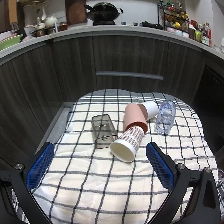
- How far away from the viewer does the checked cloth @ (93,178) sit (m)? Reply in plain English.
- It's about 0.251 m away.
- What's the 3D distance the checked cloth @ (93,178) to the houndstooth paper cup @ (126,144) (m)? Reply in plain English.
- 0.124 m or so.
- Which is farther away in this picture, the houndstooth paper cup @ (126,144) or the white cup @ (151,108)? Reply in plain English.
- The white cup is the farther one.
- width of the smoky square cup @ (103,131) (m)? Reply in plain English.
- About 0.067 m across.
